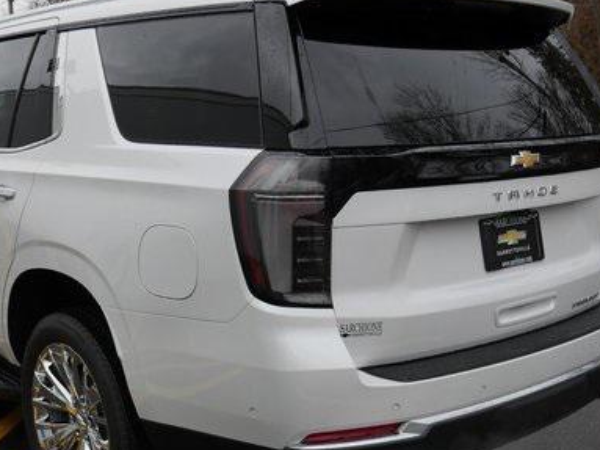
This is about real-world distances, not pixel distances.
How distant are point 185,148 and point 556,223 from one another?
1.31m

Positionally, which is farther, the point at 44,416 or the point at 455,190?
the point at 44,416

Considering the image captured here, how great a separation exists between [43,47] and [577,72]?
6.79 ft

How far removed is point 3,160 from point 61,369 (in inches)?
35.1

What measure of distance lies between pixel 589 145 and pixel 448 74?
25.5 inches

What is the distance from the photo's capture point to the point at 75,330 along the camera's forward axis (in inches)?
115

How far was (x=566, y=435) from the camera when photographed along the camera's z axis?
4.03 metres

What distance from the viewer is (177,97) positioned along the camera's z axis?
2720 millimetres

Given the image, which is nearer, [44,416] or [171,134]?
[171,134]

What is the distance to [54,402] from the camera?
315cm

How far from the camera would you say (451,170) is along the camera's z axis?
2.55 metres

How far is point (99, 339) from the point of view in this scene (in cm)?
291

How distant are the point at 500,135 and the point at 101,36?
146 cm

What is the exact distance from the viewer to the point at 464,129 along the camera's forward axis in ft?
8.76

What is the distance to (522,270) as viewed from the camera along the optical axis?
2818 millimetres

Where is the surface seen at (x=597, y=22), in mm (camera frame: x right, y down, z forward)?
(6940, -4720, 20832)

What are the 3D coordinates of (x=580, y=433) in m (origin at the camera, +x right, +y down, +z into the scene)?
(1.31, 0.98, 4.05)

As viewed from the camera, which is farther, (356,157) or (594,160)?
(594,160)

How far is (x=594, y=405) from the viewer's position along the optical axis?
173 inches

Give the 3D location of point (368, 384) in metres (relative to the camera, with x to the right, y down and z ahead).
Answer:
(0.19, 0.45, 2.37)

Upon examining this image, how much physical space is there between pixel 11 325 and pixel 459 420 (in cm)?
188
